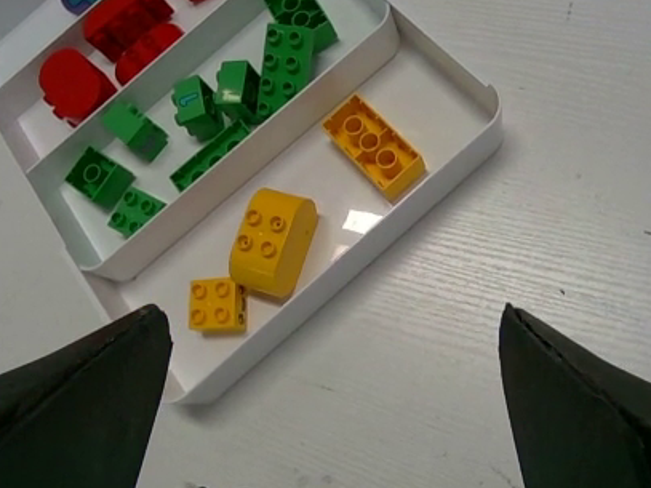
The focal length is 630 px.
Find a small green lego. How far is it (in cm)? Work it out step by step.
Pixel: (98, 176)
Edges: (78, 162), (122, 194)
Size in the image = √((122 - 78)² + (194 - 162)²) = 54 px
True size ≈ 3.9 cm
Distance = focal length · true size / size in the image = 630 · 3.9 / 54 = 45.5 cm
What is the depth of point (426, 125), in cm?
40.7
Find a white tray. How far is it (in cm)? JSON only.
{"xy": [383, 58], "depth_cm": 41.7}
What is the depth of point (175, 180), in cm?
42.8
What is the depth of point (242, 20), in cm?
45.3
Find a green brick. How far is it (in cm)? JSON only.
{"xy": [293, 5], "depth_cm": 43.6}
